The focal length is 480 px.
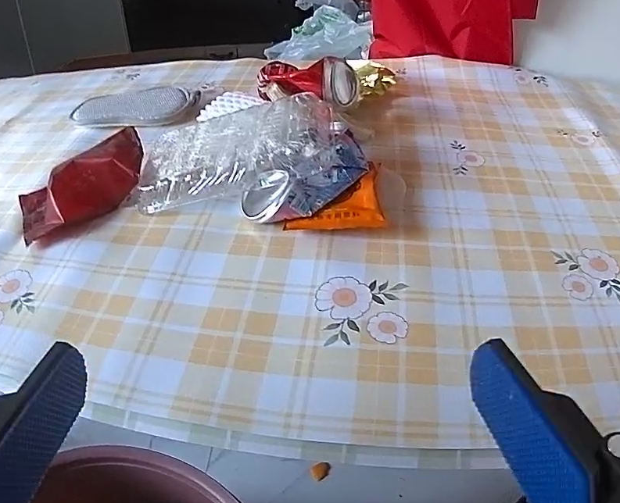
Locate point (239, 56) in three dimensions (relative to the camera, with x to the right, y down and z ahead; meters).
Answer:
(-0.318, -0.892, 2.066)

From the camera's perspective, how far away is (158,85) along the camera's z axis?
0.650 metres

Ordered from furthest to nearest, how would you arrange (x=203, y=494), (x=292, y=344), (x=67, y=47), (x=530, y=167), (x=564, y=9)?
(x=67, y=47) → (x=564, y=9) → (x=530, y=167) → (x=203, y=494) → (x=292, y=344)

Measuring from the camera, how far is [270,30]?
198.4cm

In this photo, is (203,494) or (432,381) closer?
(432,381)

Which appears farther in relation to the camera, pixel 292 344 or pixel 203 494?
pixel 203 494

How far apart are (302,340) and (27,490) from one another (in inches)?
9.21

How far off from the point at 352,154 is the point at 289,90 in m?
0.107

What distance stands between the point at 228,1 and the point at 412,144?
1784mm

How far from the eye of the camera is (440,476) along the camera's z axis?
2.273ft

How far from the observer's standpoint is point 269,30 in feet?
6.511

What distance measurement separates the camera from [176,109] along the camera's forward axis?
540mm

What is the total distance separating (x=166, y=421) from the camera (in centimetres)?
26.0

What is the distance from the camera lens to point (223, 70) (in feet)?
2.206

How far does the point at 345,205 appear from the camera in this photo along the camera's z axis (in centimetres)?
37.7

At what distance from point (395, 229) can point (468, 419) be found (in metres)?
0.173

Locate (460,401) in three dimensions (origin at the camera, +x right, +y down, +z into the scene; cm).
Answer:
(8.9, 8.8, 26.4)

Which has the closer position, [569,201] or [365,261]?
[365,261]

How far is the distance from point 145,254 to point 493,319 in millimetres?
266

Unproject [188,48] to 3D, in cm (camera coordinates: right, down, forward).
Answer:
(-56.4, -94.6, 205.4)

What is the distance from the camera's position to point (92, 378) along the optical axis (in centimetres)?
27.8

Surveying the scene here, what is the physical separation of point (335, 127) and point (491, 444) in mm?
288

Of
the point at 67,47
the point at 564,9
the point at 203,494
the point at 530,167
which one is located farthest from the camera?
the point at 67,47
